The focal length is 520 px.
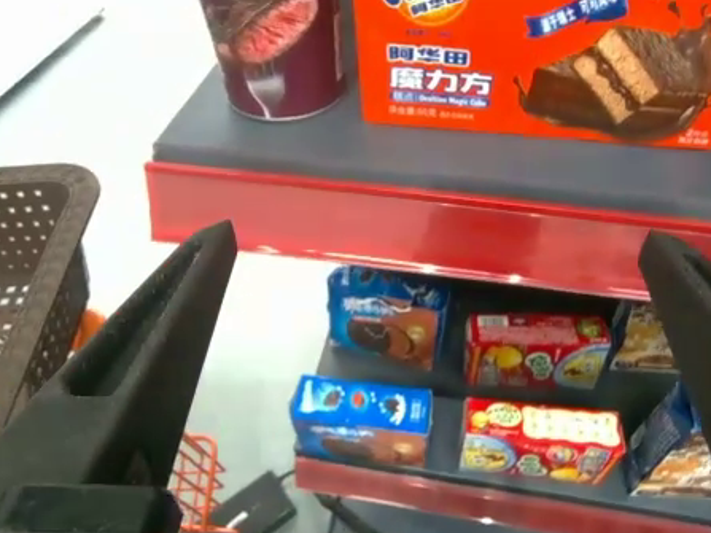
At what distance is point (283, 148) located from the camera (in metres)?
0.26

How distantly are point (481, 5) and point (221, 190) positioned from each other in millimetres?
143

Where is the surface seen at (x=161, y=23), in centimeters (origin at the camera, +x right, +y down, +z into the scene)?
(-76.4, -96.6, 213.8)

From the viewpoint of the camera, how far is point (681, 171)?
0.756 feet

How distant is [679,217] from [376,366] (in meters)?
0.43

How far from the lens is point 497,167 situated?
0.24 meters

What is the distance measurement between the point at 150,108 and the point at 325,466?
5.223ft

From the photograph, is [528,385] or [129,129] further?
[129,129]

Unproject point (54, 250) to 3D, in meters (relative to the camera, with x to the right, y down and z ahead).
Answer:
(-0.163, -0.009, 0.296)

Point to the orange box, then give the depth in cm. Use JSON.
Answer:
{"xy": [571, 53], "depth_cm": 21.7}

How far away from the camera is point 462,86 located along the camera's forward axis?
0.24 metres

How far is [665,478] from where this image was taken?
458 mm

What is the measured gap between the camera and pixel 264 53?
0.822 feet

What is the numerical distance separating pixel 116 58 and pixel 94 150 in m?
0.52

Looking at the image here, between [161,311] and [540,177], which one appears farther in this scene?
[540,177]

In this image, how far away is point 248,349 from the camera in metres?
1.17

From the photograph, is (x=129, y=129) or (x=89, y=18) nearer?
(x=129, y=129)

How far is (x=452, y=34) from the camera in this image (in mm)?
225
